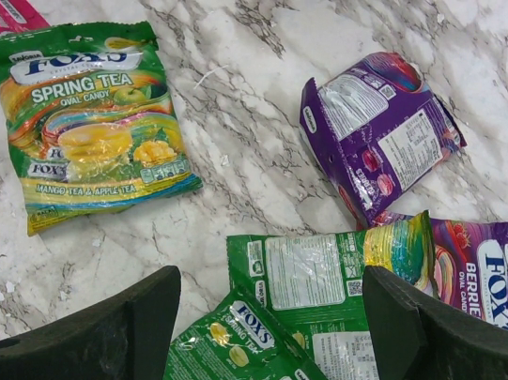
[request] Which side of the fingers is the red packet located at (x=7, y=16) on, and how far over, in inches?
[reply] Left 8.6 in
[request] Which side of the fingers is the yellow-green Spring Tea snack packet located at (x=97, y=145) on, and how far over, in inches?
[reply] Left 5.3 in
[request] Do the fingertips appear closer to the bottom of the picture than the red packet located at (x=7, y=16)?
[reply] Yes
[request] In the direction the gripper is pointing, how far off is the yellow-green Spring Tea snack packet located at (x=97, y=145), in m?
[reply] 0.144 m
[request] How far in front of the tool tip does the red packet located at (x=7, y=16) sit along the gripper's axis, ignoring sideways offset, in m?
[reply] 0.248 m
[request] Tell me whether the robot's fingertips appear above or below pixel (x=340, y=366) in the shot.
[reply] Above
